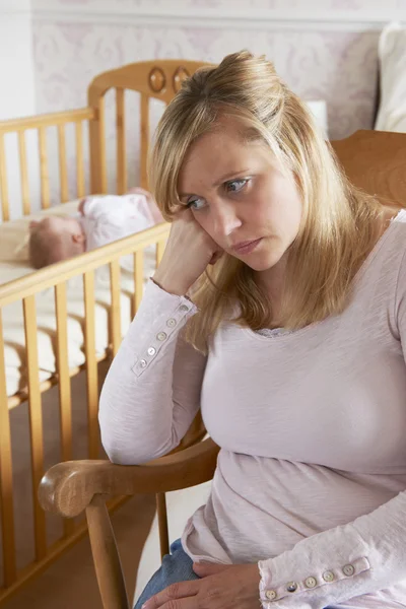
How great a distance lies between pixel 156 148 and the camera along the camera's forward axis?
38.6 inches

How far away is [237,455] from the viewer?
1.09 m

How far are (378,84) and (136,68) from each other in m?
0.77

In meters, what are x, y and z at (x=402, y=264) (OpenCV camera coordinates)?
(0.24, -0.05, 0.95)

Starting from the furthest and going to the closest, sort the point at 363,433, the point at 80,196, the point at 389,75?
the point at 80,196
the point at 389,75
the point at 363,433

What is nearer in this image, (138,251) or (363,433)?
(363,433)

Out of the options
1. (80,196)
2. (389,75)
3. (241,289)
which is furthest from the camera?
(80,196)

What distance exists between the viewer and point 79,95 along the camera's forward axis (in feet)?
10.3

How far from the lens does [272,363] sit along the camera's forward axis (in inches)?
40.4

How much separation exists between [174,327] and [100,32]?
225 centimetres

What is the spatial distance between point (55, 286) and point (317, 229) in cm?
73

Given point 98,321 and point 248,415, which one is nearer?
point 248,415

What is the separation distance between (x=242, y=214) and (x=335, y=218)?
127mm

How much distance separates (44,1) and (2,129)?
96 centimetres

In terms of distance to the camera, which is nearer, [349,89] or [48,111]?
[349,89]

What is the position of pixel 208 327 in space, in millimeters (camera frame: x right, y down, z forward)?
(8, 32, 1114)

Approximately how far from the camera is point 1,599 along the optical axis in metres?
1.58

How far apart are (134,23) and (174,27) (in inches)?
6.7

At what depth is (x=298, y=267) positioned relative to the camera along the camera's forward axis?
103 cm

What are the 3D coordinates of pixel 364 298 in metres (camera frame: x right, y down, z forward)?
(0.20, -0.01, 0.96)

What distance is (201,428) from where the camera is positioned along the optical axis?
7.05 ft

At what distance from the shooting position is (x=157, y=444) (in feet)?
3.76

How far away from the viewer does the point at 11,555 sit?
5.32 feet
